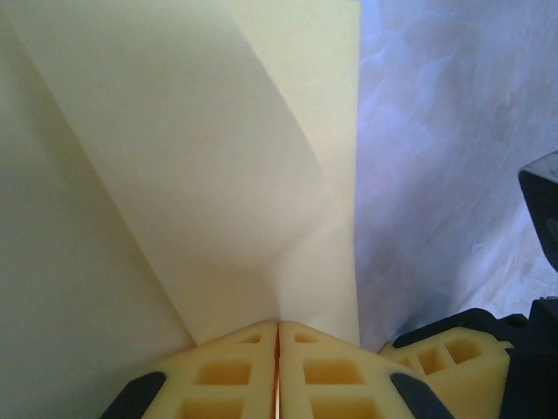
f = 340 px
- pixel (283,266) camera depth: 9 centimetres
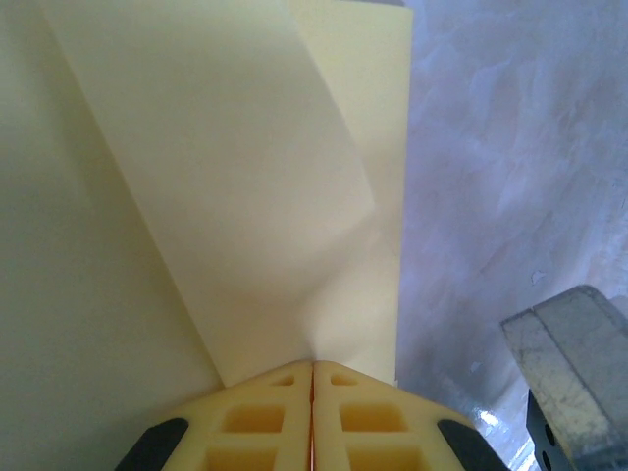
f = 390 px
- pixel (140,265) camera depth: 6 centimetres
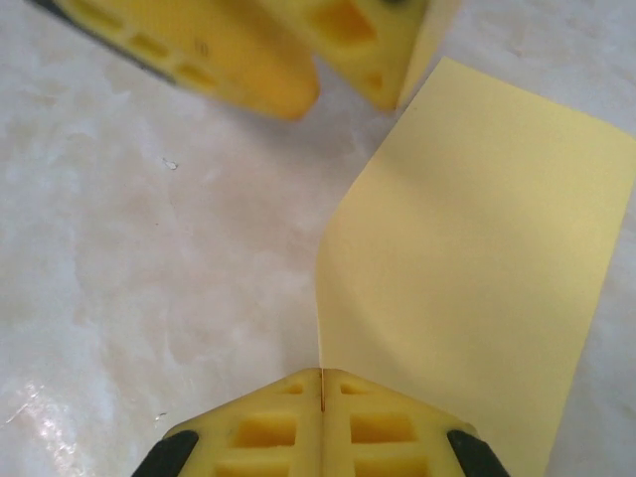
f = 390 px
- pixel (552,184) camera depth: 16 centimetres
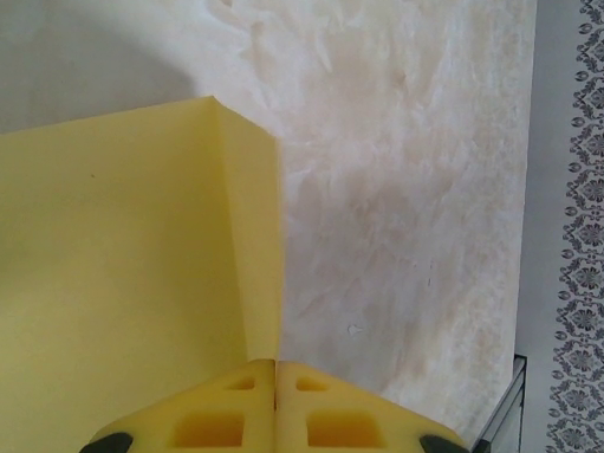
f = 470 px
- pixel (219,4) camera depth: 16 centimetres
